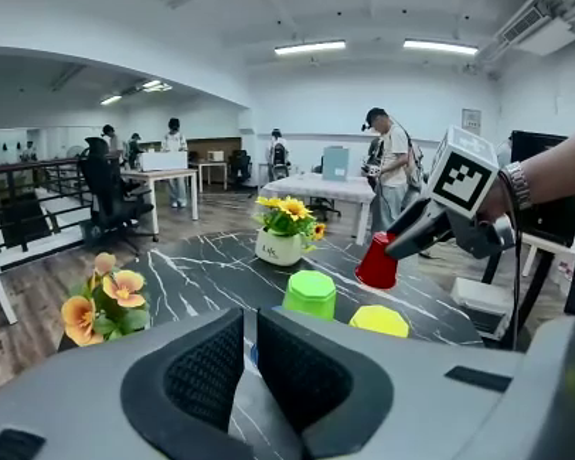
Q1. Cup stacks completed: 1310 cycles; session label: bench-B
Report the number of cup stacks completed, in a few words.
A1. 1310 cycles

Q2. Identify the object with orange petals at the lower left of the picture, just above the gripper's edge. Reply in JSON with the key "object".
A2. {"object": "orange flowers"}

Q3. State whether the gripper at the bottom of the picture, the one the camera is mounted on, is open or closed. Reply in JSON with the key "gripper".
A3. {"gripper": "open"}

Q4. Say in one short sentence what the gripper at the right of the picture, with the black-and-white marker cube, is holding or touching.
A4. It is holding a red cup.

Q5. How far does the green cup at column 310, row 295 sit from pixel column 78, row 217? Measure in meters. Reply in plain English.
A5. In the real scene, pixel column 78, row 217 and the green cup at column 310, row 295 are separated by 3.22 meters, point to point.

